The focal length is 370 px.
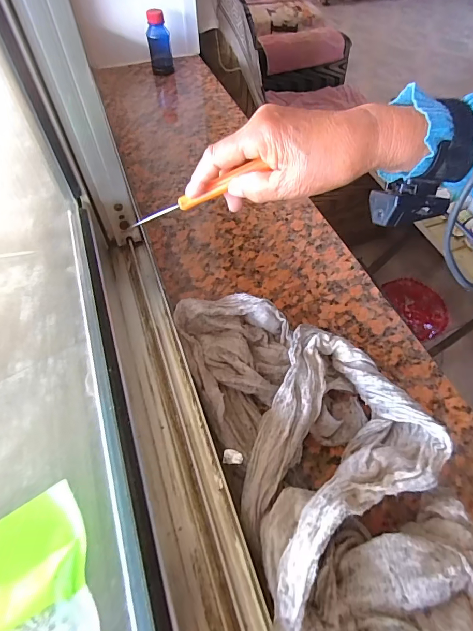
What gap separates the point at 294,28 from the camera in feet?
6.52

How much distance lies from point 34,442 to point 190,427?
12.3cm

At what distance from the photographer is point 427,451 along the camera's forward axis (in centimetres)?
26.9

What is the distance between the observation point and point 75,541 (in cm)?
26.3

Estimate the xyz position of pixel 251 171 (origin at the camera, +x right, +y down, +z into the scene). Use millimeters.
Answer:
(12, -114, 276)

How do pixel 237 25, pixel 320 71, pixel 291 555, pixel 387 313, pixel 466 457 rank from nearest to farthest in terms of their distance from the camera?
pixel 291 555
pixel 466 457
pixel 387 313
pixel 237 25
pixel 320 71

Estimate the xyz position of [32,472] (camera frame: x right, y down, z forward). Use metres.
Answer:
(-0.150, 0.112, 0.301)

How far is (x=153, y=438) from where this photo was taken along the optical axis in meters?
0.29

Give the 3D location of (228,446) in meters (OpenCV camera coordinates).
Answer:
(-0.005, 0.093, 0.288)

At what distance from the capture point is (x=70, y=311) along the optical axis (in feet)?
1.22

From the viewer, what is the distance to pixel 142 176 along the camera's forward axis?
48.6 cm

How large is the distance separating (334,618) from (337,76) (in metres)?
1.67

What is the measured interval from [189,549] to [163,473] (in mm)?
48

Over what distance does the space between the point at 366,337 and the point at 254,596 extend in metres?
0.21

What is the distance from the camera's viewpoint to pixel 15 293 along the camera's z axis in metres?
0.39

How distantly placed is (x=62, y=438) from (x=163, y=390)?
85mm

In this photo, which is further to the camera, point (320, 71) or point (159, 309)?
point (320, 71)

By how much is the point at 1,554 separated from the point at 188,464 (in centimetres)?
12.1

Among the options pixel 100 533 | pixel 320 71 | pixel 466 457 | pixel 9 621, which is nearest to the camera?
pixel 9 621

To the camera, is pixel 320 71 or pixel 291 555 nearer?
pixel 291 555

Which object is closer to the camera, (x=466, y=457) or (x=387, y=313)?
(x=466, y=457)

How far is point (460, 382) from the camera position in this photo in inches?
48.22

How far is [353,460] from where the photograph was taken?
0.879 ft
